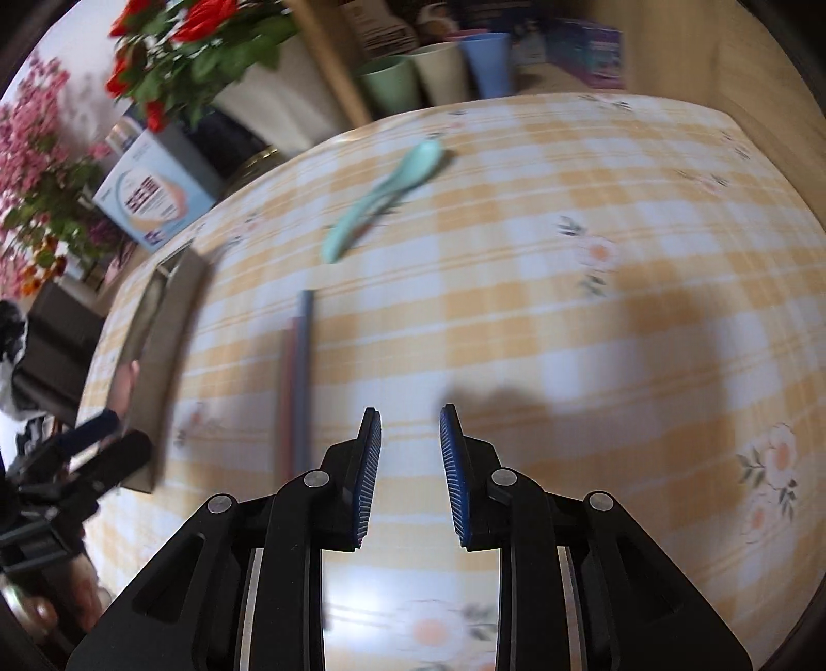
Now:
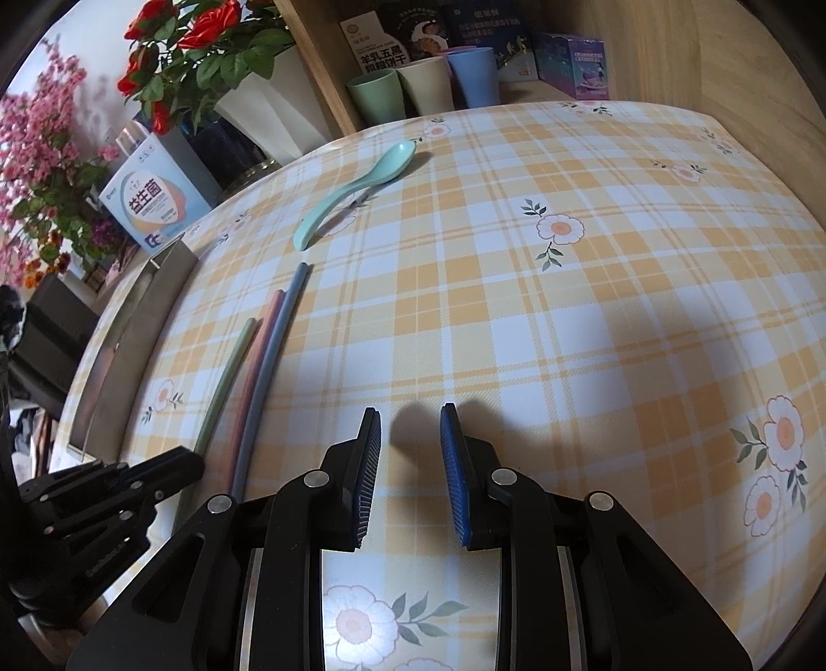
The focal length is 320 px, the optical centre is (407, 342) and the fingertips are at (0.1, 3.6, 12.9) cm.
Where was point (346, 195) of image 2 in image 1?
[373, 202]
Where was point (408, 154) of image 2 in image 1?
[433, 156]
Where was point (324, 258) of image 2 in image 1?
[356, 273]
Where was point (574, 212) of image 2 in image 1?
[610, 234]
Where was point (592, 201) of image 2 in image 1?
[626, 221]
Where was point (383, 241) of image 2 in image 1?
[419, 257]
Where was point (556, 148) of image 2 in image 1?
[584, 153]
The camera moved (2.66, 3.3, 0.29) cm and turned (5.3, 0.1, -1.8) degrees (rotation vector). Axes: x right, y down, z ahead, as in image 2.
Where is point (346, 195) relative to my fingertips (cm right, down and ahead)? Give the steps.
In image 1: (373, 202)
Lens distortion: too large to triangulate
Depth ≈ 24.3 cm
Right of the camera ≈ -5.1 cm
Down from the camera ≈ -12.3 cm
Offset = (right, down, depth) − fingertips = (-5.1, -12.3, 24.3) − (0.1, 3.6, 12.9) = (-5.2, -15.9, 11.4) cm
Would the fingertips close on that exact spot? no
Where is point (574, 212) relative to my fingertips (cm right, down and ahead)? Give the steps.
In image 1: (610, 234)
Lens distortion: large, but it has little effect on this depth
Corrected for the turn = (610, 234) rotated by (-5.3, -0.1, 1.8) degrees = (607, 272)
Shift in y = 272 − 212 = 60 px
Pixels from centre = 272 − 342 = -70 px
Depth = (focal length × move down − pixels from centre × move ahead) ÷ shift = (320 × 3.3 − (-70) × 0.29) ÷ 60 = (1056 − (-20.3)) ÷ 60 = 1076.3 ÷ 60 = 17.9 cm
Right of the camera ≈ 11.0 cm
Down from the camera ≈ -8.7 cm
Offset = (right, down, depth) − fingertips = (11.0, -8.7, 17.9) − (0.1, 3.6, 12.9) = (10.9, -12.3, 5.0) cm
Would the fingertips close on that exact spot? no
